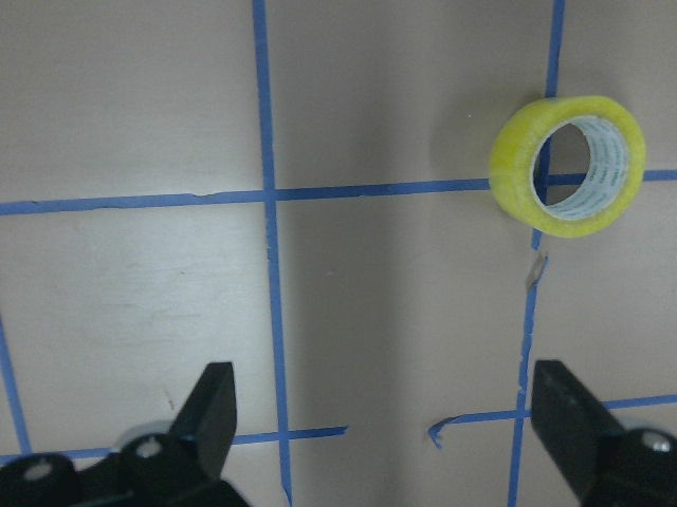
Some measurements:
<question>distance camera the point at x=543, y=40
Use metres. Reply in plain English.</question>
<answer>The point at x=543, y=40 lies at roughly 0.406 metres from the camera.</answer>
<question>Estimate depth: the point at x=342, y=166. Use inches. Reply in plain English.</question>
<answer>The point at x=342, y=166 lies at roughly 16.4 inches from the camera.</answer>
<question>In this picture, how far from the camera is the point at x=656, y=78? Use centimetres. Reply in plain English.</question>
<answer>In this image, the depth of the point at x=656, y=78 is roughly 42.6 centimetres.</answer>
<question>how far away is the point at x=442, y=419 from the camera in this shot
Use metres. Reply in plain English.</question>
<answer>The distance from the camera to the point at x=442, y=419 is 0.502 metres.</answer>
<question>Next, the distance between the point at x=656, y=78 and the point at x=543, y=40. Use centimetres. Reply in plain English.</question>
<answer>The estimated distance from the point at x=543, y=40 to the point at x=656, y=78 is 11.1 centimetres.</answer>
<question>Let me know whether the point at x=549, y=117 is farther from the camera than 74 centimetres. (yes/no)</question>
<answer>no</answer>
